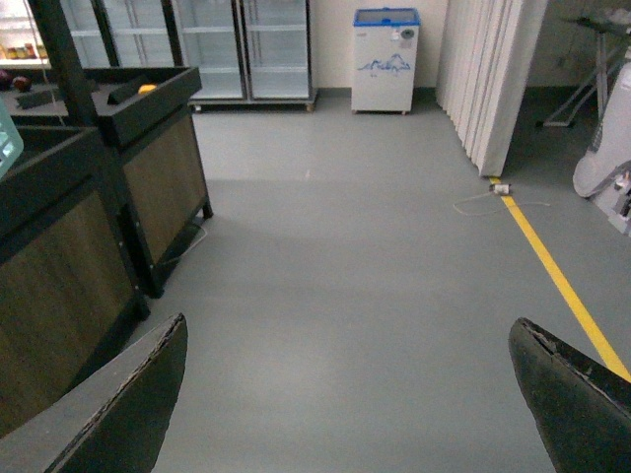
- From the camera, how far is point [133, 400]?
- 7.4 cm
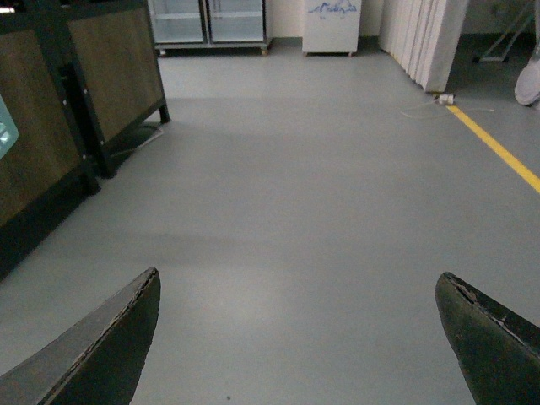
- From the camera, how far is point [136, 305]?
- 8.2 cm
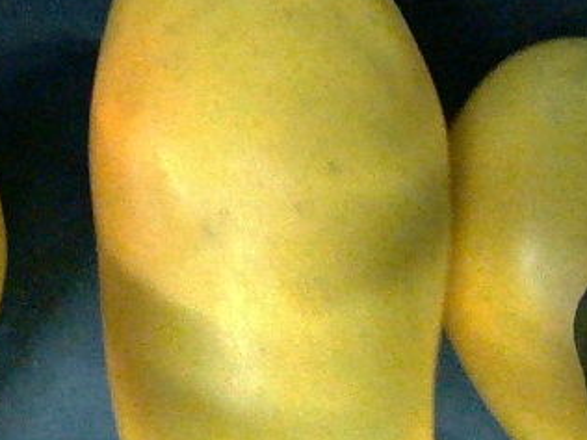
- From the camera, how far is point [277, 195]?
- 10.0 cm
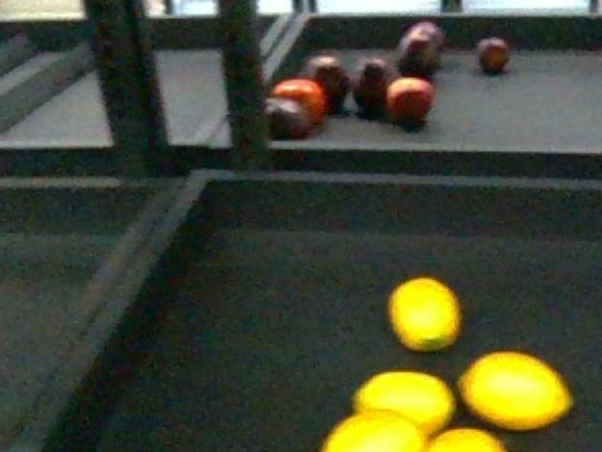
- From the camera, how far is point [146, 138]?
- 97.6 cm
